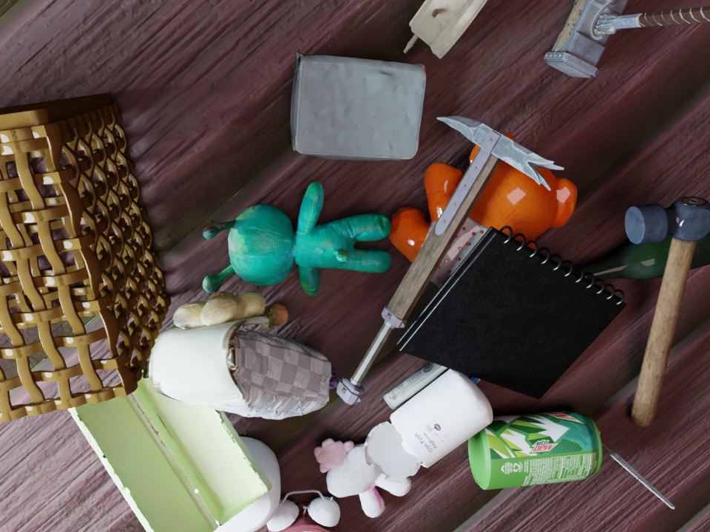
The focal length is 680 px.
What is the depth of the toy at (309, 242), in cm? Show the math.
Opposite edges: (202, 233), (389, 233)
Real size ≈ 19.0 cm
Apparent size = 389 − 202 = 187 px
Depth = focal length × real size ÷ apparent size = 680 × 19.0 ÷ 187 = 69.1 cm
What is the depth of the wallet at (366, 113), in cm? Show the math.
Opposite edges: (291, 106), (423, 106)
Real size ≈ 13.1 cm
Apparent size = 423 − 291 = 132 px
Depth = focal length × real size ÷ apparent size = 680 × 13.1 ÷ 132 = 67.5 cm
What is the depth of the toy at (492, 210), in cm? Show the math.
Opposite edges: (395, 248), (551, 171)
Real size ≈ 18.6 cm
Apparent size = √((551 − 395)² + (248 − 171)²) = 174 px
Depth = focal length × real size ÷ apparent size = 680 × 18.6 ÷ 174 = 72.7 cm
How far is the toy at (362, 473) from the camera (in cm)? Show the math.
Opposite edges: (325, 439), (401, 496)
Real size ≈ 11.3 cm
Apparent size = √((401 − 325)² + (496 − 439)²) = 95 px
Depth = focal length × real size ÷ apparent size = 680 × 11.3 ÷ 95 = 80.9 cm
